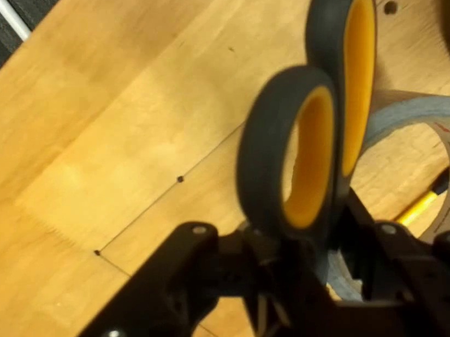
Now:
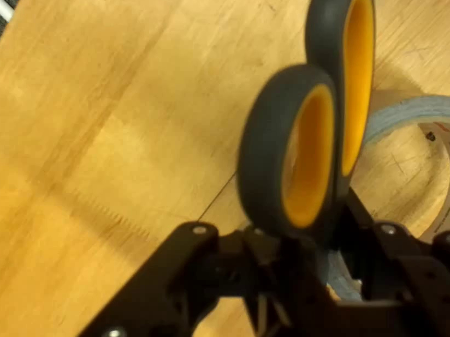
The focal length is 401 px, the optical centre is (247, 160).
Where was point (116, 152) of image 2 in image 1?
[58, 183]
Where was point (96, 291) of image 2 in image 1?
[27, 277]
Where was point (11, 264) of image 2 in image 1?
out of view
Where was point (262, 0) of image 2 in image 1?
[177, 102]
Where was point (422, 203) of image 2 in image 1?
hidden
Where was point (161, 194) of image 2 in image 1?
[88, 216]
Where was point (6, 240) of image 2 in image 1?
out of view
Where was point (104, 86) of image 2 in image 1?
[56, 137]
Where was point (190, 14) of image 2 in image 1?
[125, 102]
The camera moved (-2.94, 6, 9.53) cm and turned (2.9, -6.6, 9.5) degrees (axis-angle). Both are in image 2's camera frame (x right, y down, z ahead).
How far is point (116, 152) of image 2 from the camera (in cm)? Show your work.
Same point in image 1: (58, 183)
Lens distortion: small
Corrected for the turn = (58, 183) rotated by (-2.9, 6.6, -9.5) degrees = (118, 228)
Parallax in y = 228 − 152 = 76 px
Pixels from centre = 228 − 160 = 68 px
Depth = (focal length × move down − pixels from centre × move ahead) ÷ parallax = (401 × 6 − 68 × 9.53) ÷ 76 = (2406 − 648.04) ÷ 76 = 1757.96 ÷ 76 = 23.1 cm
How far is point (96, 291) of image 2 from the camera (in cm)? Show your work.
Same point in image 1: (27, 277)
Lens distortion: small
Corrected for the turn = (27, 277) rotated by (-2.9, 6.6, -9.5) degrees = (103, 323)
Parallax in y = 323 − 291 = 32 px
Pixels from centre = 323 − 160 = 163 px
Depth = (focal length × move down − pixels from centre × move ahead) ÷ parallax = (401 × 6 − 163 × 9.53) ÷ 32 = (2406 − 1553.39) ÷ 32 = 852.61 ÷ 32 = 26.6 cm
